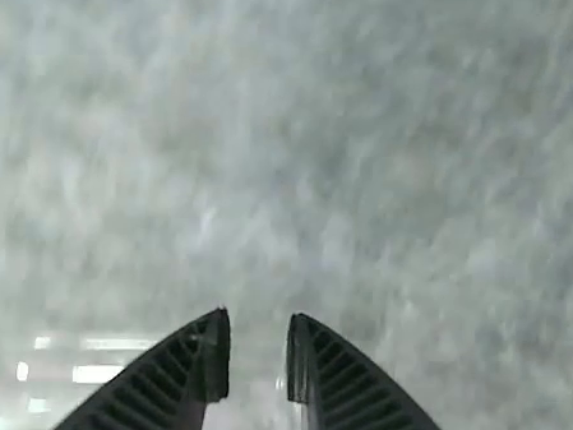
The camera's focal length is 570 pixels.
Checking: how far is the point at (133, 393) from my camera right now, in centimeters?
About 10.3 centimeters from the camera.

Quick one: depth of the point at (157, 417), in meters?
The depth is 0.101 meters.

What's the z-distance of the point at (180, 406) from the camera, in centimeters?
I'd say 10.4 centimeters.

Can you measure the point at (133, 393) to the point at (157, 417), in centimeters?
They're about 0.7 centimeters apart.

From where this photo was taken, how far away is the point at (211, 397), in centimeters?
I'd estimate 11.6 centimeters.

